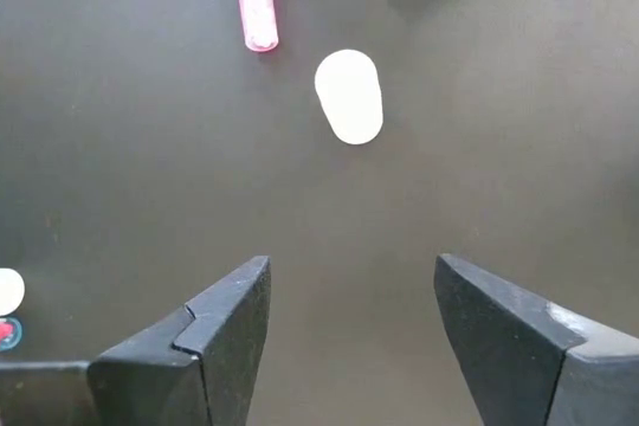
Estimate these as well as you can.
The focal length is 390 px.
The arm brings its fingertips to the pink bottle at pixel (259,24) by translating the gripper 56 millimeters to the left, 84 millimeters up and 189 millimeters forward.
The approach-axis offset between the TCP and the white bottle at pixel (349,96) is 106 millimeters.
